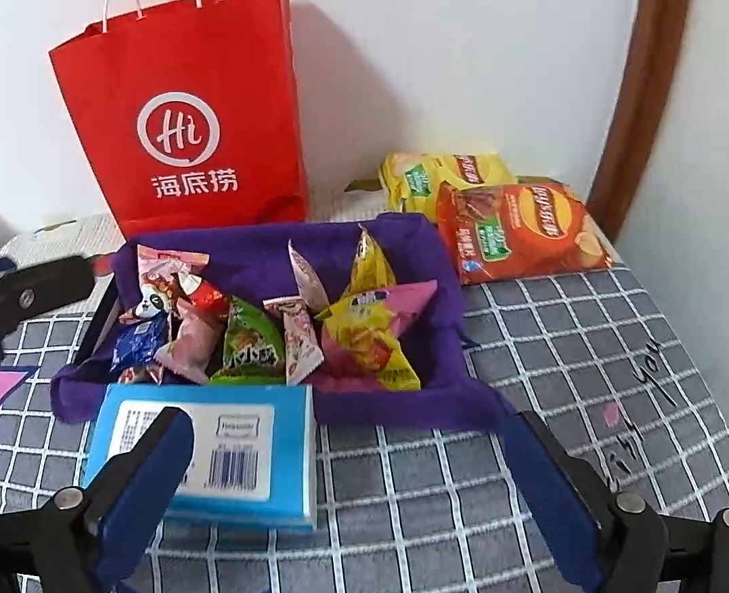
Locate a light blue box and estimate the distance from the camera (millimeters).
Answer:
(220, 447), 234 millimeters

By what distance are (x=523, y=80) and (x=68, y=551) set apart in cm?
59.1

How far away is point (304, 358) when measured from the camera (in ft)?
0.975

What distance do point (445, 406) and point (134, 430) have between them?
0.219m

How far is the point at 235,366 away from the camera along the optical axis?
1.026ft

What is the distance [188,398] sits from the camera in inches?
10.08

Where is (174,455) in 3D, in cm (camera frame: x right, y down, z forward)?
(-4.9, 4.1, 9.5)

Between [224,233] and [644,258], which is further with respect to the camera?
[644,258]

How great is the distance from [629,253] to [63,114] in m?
0.856

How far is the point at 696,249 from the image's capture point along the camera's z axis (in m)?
0.432

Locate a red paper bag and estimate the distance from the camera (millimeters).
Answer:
[193,121], 340 millimeters

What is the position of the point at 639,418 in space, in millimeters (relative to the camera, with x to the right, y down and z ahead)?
(242, 106, 297)

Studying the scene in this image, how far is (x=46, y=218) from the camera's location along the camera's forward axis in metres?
0.501

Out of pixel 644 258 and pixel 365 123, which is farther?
pixel 644 258

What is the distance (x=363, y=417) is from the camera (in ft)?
0.988

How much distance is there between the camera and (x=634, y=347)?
35.3 centimetres

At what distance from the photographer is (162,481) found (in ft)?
0.282

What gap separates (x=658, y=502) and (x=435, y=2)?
21.16 inches

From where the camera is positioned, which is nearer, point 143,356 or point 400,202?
point 143,356

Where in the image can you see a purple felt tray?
[246, 242]
